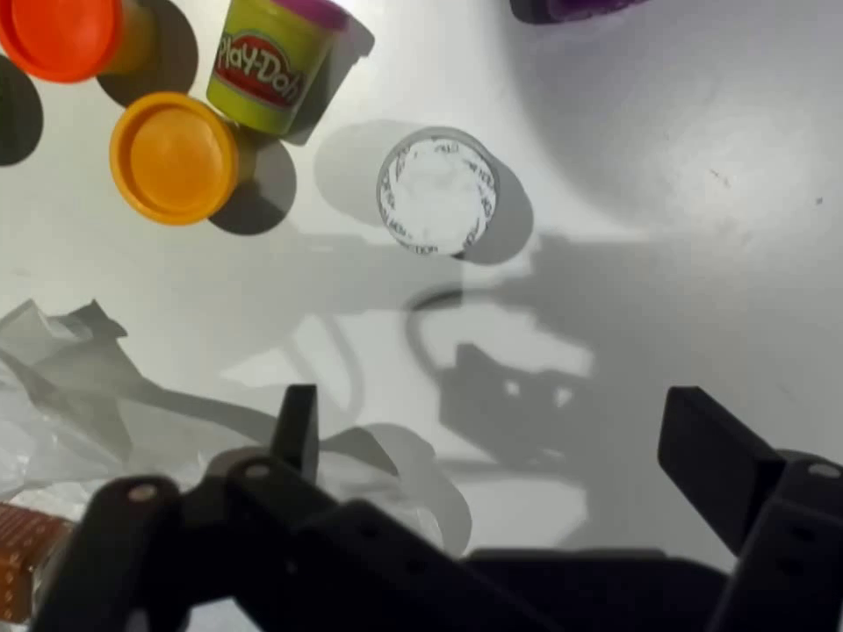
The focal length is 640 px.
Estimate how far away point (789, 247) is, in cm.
28.6
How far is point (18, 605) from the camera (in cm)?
33.8
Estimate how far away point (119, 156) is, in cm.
25.6
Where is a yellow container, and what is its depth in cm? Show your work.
Pixel: (280, 32)
Endpoints: (224, 28), (314, 78)
Size in pixels = √((314 - 224)² + (78 - 28)²) = 103 px
Physical size ≈ 3.9 cm
Depth = focal length · physical size / size in pixels = 640 · 3.9 / 103 = 24.2 cm
